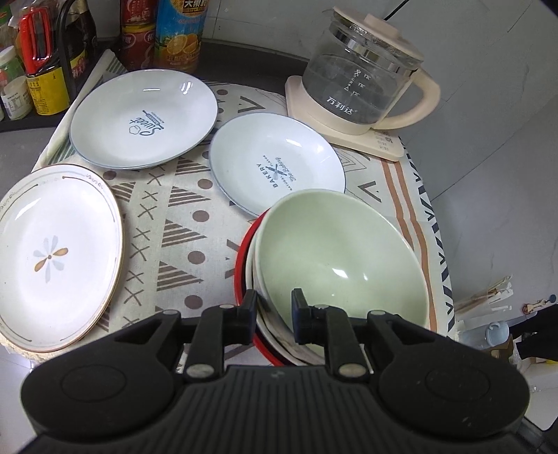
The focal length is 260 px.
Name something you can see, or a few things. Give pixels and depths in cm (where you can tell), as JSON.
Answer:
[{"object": "red-rimmed dish", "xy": [241, 265]}, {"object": "glass kettle", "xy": [362, 80]}, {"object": "flower plate", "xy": [52, 254]}, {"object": "patterned cloth", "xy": [174, 223], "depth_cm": 26.1}, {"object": "bakery plate", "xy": [277, 169], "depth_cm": 33.0}]

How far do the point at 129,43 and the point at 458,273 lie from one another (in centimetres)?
119.5

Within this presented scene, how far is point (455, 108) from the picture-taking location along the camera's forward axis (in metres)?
0.522

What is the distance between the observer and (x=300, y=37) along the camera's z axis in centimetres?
38.7

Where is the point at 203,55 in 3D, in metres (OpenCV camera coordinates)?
(-0.131, -0.316, 0.374)

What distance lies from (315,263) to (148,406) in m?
0.191

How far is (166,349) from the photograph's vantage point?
0.073 m

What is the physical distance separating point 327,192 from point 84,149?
10.79 inches

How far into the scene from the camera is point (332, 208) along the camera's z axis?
0.698 feet

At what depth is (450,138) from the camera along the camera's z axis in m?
0.636

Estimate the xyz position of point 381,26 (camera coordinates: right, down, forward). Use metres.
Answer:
(0.144, -0.282, 0.250)

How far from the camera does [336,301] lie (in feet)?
0.708

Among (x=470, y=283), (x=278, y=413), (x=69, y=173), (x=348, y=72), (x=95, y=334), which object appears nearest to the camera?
(x=278, y=413)

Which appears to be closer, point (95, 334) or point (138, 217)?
point (95, 334)

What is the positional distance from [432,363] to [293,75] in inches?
19.82

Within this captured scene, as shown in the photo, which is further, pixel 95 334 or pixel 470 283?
pixel 470 283

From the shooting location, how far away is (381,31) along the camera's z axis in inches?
9.92

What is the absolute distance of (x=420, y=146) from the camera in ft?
2.223
